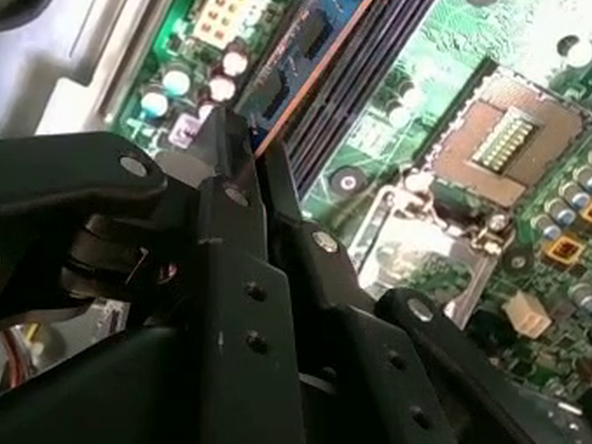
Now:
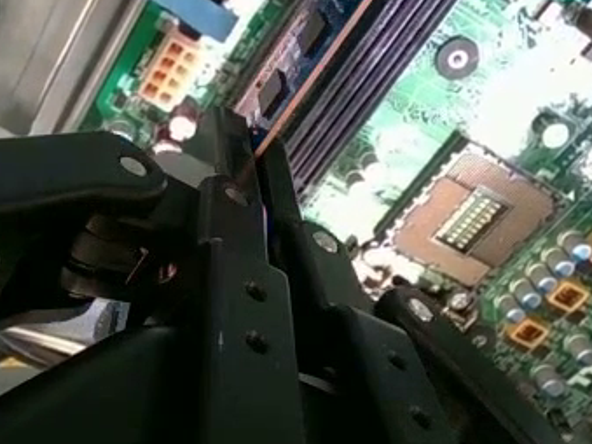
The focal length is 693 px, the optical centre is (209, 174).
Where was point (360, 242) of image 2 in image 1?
[401, 169]
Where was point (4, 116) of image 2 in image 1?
[65, 69]
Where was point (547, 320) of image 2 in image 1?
[582, 238]
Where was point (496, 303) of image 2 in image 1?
[533, 223]
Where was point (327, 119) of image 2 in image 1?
[366, 49]
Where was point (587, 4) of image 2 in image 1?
out of view
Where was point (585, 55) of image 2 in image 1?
out of view
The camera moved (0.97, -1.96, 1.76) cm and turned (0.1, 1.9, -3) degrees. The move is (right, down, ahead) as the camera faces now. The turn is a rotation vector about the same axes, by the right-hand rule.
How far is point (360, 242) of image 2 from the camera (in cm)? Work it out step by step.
Match in image 1: (401, 169)
Lens distortion: small
Without the rotation = (401, 169) rotated by (-0.1, -1.9, 3) degrees = (376, 180)
Shift in y = 180 − 242 = -62 px
Pixels from centre = 180 − 174 = 6 px
Depth = (focal length × move down − pixels from centre × move ahead) ÷ shift = (693 × (-1.96) − 6 × 1.76) ÷ (-62) = (-1358.28 − 10.56) ÷ (-62) = -1368.84 ÷ (-62) = 22.1 cm
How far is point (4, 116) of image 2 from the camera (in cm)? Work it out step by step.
Match in image 1: (65, 69)
Lens distortion: small
Without the rotation = (65, 69) rotated by (-0.1, -1.9, 3) degrees = (47, 61)
Shift in y = 61 − 116 = -55 px
Pixels from centre = 61 − 174 = -113 px
Depth = (focal length × move down − pixels from centre × move ahead) ÷ shift = (693 × (-1.96) − (-113) × 1.76) ÷ (-55) = (-1358.28 − (-198.88)) ÷ (-55) = -1159.4 ÷ (-55) = 21.1 cm
